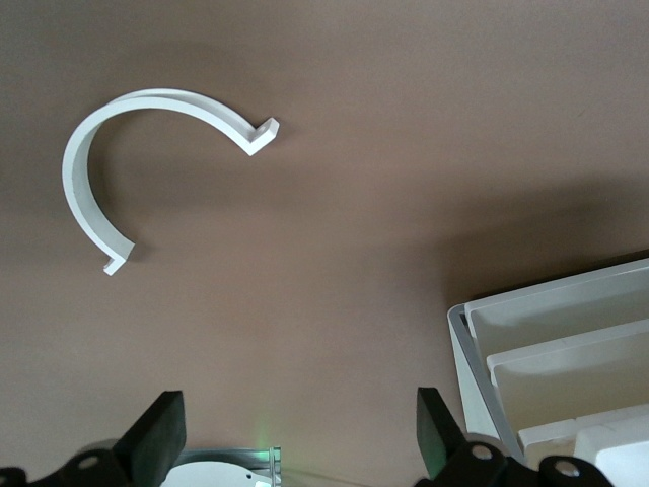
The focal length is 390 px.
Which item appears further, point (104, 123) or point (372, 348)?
point (372, 348)

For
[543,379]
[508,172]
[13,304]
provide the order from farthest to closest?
1. [13,304]
2. [543,379]
3. [508,172]

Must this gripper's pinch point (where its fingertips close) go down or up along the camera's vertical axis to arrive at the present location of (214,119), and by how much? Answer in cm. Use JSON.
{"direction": "up", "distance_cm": 15.0}

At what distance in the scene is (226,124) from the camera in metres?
0.269

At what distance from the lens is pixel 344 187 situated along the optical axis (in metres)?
0.328

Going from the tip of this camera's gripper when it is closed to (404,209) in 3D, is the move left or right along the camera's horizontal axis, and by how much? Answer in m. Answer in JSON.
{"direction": "right", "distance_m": 0.077}

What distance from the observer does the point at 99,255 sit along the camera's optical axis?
35.2 cm

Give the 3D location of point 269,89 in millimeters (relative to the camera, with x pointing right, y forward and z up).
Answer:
(-42, 279, 113)

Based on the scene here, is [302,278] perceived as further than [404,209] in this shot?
Yes

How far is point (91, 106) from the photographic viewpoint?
277mm

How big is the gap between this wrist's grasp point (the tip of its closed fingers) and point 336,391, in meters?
0.353

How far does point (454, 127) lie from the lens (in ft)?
0.998

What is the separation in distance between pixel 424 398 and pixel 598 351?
0.298 metres

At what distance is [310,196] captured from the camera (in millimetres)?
331

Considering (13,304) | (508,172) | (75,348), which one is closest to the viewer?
(508,172)

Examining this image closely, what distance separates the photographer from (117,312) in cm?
39.4

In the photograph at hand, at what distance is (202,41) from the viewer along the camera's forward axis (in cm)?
25.8

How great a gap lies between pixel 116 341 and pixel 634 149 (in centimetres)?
52.4

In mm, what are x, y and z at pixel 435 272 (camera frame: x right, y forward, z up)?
(107, 390, -24)

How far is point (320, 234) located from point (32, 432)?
18.69 inches

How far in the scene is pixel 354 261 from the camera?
37.5cm

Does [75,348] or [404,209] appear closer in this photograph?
[404,209]

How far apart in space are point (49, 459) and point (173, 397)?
574 mm

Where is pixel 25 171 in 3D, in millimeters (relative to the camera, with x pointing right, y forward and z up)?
(-234, 302, 59)

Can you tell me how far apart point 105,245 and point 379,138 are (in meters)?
0.237

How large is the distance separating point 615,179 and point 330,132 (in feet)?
0.833

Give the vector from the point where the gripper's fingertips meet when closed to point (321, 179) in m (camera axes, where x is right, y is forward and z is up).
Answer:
(0.006, 0.158, 0.119)
